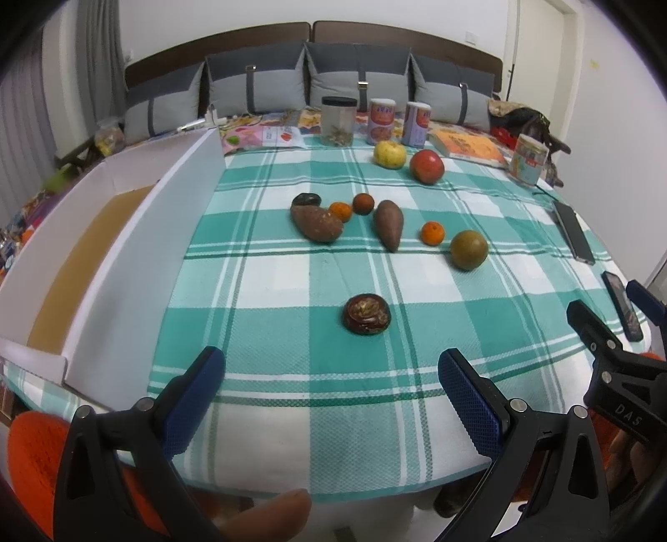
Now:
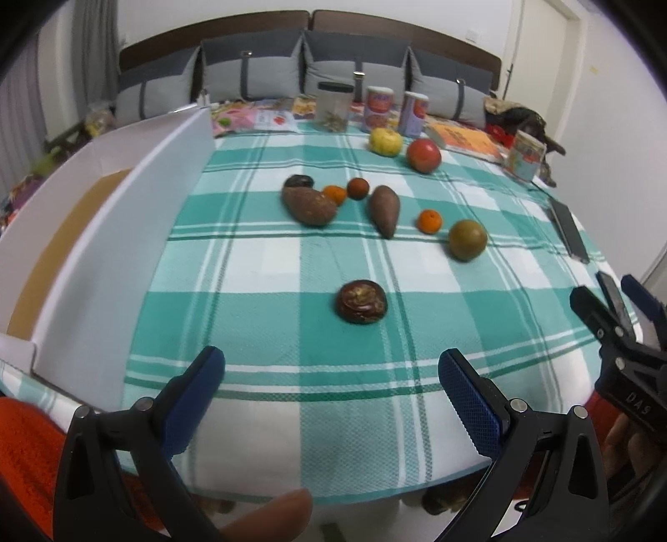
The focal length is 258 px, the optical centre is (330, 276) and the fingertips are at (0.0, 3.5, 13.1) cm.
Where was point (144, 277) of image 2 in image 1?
[163, 294]
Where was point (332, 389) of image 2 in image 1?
[339, 395]
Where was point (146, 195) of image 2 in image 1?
[162, 218]
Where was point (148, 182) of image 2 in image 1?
[164, 205]
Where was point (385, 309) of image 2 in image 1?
[389, 320]
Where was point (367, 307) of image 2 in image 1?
[371, 319]
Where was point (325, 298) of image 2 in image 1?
[333, 311]
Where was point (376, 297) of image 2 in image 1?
[379, 310]
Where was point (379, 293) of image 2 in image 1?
[382, 305]
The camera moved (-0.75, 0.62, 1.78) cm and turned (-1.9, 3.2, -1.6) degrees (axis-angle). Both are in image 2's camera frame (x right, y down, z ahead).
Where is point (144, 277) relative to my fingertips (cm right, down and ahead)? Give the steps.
In image 1: (163, 294)
Lens distortion: too large to triangulate
Depth ≈ 21.3 cm
Right of the camera ≈ -19.0 cm
Down from the camera ≈ 0.1 cm
Offset = (right, down, depth) - fingertips = (-19.0, 0.1, 21.3) - (0.0, 3.5, 13.1) = (-19.0, -3.4, 8.2) cm
Would the fingertips close on that exact spot? no
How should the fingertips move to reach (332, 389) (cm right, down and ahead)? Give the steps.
In image 1: (339, 395)
Lens distortion: too large to triangulate
Depth ≈ 17.9 cm
Right of the camera ≈ 0.1 cm
Down from the camera ≈ 8.4 cm
Offset = (right, down, depth) - fingertips = (0.1, 8.4, 17.9) - (0.0, 3.5, 13.1) = (0.1, 4.9, 4.8) cm
Would the fingertips close on that exact spot? no
